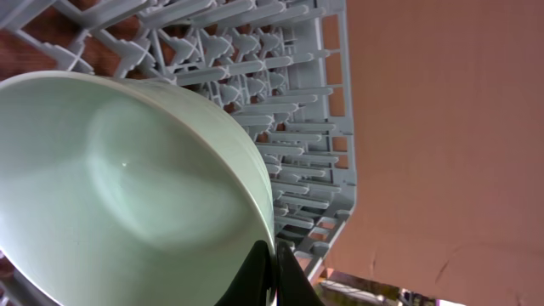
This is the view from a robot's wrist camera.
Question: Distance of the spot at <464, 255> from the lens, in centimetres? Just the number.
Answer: 45.7

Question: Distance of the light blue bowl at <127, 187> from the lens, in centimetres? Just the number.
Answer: 14.5

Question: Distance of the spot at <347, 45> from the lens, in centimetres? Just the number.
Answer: 41.2

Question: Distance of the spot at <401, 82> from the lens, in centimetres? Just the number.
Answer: 43.5

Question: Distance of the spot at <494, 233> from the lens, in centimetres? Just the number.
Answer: 42.9

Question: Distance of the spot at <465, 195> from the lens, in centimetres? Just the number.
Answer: 43.5

